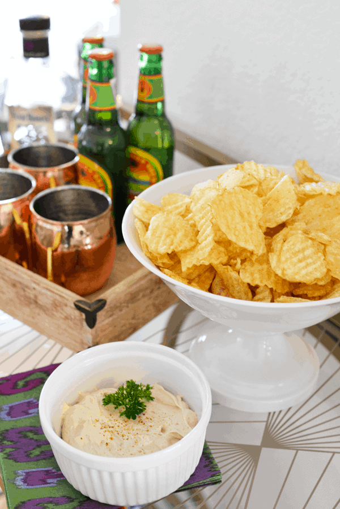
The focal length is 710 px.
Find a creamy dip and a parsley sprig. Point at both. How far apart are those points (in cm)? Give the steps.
Creamy dip: pixel (123, 430), depth ≈ 47.2 cm
Parsley sprig: pixel (130, 398), depth ≈ 48.1 cm
Difference in the image plane ≈ 1.9 cm
Depth difference = 48.1 − 47.2 = 0.9 cm
Distance = √(difference in the image plane² + depth difference²) = √(1.9² + 0.9²) = 2.1 cm
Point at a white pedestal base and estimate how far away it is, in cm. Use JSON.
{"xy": [255, 367], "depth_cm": 56.5}
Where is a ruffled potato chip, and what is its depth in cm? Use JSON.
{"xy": [240, 218], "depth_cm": 48.6}
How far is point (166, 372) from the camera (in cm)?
51.3
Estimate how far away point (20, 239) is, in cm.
62.4
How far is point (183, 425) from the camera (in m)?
0.480
